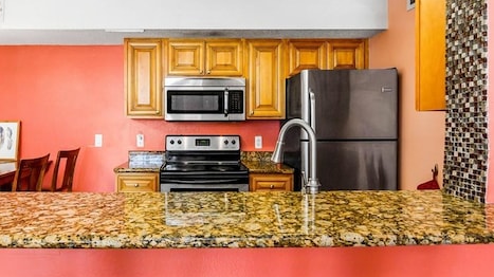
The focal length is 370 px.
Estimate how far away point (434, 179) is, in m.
2.249
